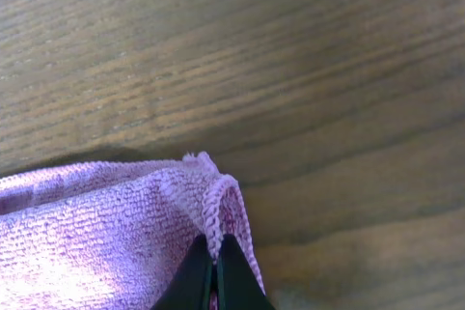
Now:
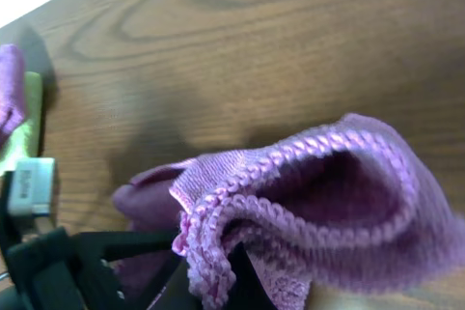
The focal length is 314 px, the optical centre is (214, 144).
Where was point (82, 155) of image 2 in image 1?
out of view
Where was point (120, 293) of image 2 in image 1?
moved
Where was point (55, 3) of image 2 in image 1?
out of view
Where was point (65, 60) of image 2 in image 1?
out of view
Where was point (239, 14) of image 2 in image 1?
out of view
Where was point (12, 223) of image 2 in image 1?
moved
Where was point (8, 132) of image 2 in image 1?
out of view
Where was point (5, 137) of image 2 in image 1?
out of view
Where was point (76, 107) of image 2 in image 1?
out of view
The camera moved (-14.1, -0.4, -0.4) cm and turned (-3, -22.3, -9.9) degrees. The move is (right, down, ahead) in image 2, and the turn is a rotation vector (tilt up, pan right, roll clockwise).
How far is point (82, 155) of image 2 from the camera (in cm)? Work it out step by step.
In image 1: out of view, so can't triangulate
Depth by eye ~ 32.2 cm
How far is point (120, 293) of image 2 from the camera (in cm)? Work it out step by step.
In image 1: it moved, so can't triangulate
Depth by eye ~ 17.2 cm
